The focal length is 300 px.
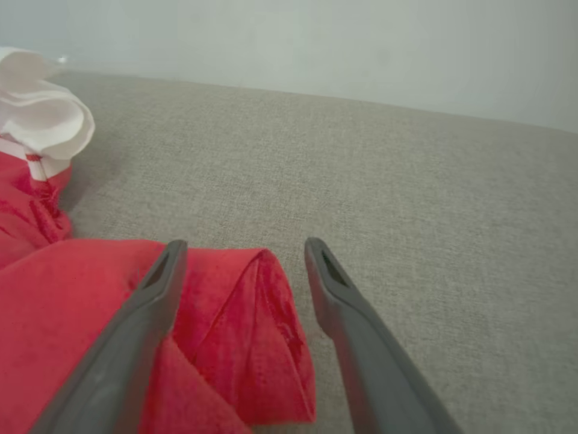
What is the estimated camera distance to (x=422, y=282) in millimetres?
155

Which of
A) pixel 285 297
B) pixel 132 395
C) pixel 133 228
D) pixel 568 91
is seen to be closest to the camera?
pixel 132 395

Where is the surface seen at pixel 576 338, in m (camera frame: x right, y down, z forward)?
(0.137, 0.058, 0.143)

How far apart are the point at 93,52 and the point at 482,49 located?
0.558 metres

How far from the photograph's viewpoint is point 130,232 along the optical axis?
0.161m

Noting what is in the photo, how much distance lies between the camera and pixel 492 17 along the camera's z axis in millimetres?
377

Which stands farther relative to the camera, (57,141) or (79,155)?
(79,155)

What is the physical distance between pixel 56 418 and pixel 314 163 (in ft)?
0.645

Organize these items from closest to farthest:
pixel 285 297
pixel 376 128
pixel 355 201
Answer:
pixel 285 297 → pixel 355 201 → pixel 376 128

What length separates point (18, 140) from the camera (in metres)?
0.136

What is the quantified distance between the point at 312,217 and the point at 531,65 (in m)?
0.416

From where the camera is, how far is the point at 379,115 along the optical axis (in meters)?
0.284

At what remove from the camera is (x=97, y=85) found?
0.974ft

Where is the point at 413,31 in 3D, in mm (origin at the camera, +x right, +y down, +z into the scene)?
(155, -231, 397)

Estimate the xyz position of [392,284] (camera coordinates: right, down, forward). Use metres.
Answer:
(0.053, 0.034, 0.152)

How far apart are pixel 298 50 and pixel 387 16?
0.114 meters

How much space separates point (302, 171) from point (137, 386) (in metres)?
0.170

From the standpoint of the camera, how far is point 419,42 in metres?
0.404

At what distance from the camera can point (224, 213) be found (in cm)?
17.6

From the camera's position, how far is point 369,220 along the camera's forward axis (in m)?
0.181

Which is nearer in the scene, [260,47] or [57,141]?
[57,141]

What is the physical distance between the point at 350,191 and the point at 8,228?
18.8cm
